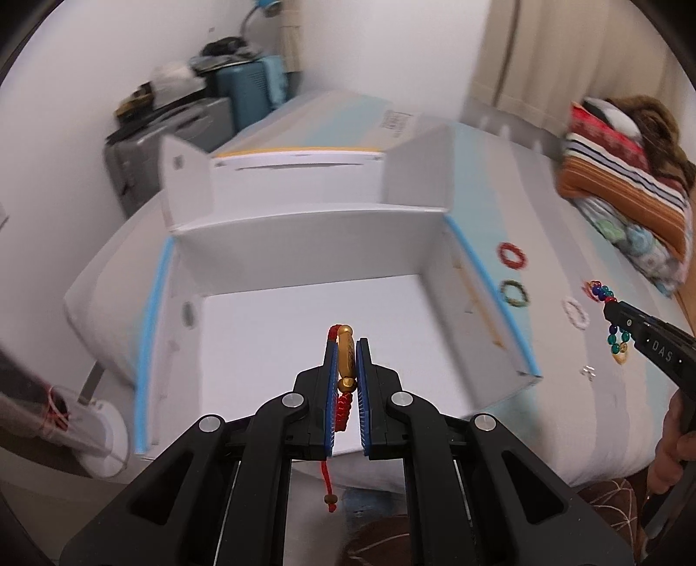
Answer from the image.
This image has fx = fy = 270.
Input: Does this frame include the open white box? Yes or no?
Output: Yes
